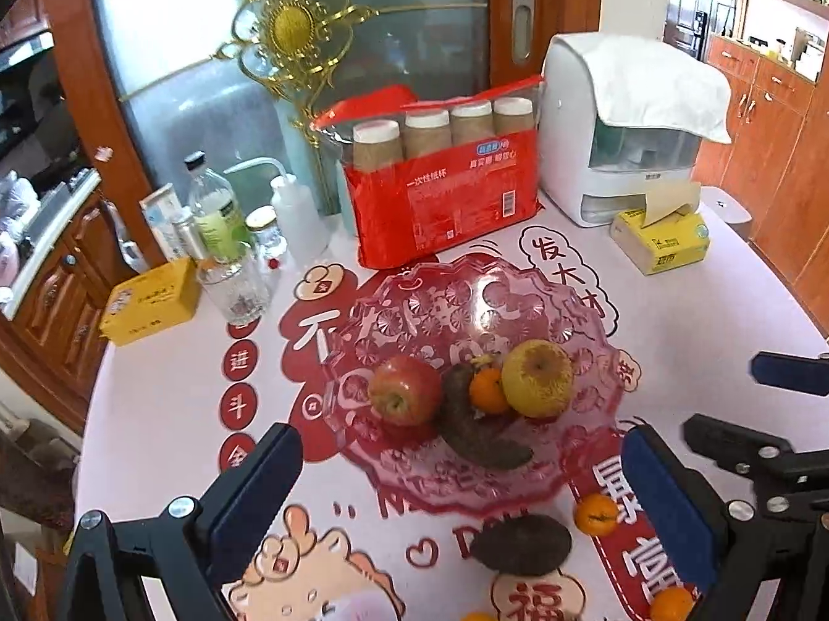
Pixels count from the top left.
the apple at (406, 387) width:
6.4 centimetres
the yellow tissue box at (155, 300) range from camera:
42.9 centimetres
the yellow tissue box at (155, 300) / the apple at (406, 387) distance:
42.4 centimetres
